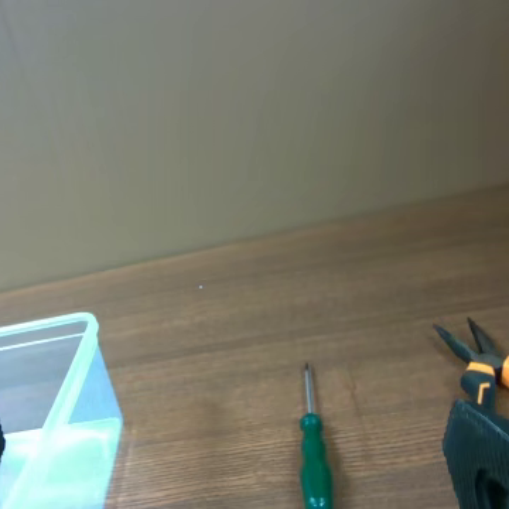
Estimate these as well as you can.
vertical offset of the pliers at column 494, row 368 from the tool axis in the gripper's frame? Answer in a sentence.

The up/down move of the end effector in its own frame that lines it up with the pliers at column 494, row 368 is 0.128 meters down.

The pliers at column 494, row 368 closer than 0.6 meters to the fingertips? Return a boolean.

True

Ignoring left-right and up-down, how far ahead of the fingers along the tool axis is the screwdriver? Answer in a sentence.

The remaining forward travel before the fingers are even with the screwdriver is 0.123 meters.

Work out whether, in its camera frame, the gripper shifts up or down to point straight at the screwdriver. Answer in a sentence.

Judging by the wrist camera, the tool tip reaches alignment with the screwdriver by moving down.

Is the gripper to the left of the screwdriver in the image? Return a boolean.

True

